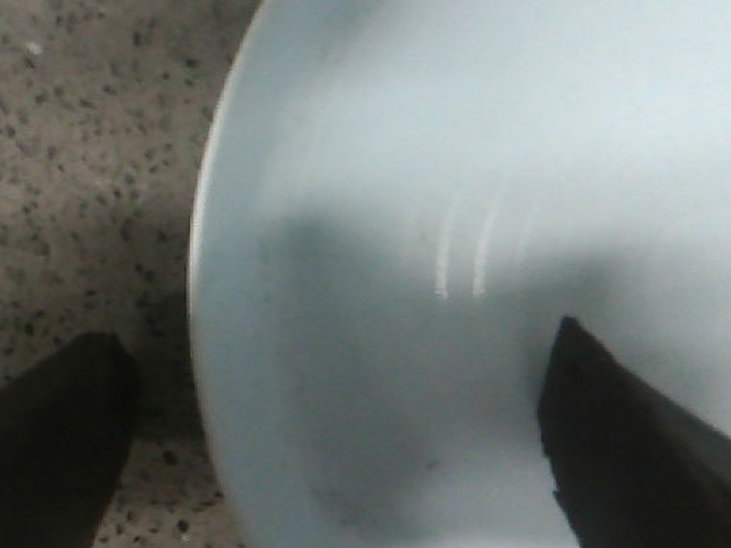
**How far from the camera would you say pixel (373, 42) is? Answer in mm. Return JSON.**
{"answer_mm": 114}

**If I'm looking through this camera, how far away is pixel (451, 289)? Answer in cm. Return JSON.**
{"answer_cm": 12.7}

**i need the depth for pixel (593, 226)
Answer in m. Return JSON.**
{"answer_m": 0.125}

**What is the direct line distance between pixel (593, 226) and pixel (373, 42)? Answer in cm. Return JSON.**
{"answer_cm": 5.1}

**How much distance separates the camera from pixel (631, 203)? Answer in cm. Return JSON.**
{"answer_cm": 12.5}

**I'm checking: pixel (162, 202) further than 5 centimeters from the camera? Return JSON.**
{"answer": true}

